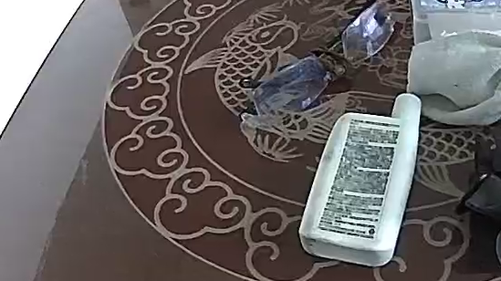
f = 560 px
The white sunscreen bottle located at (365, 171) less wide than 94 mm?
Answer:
yes
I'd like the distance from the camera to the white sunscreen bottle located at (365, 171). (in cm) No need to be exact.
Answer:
30
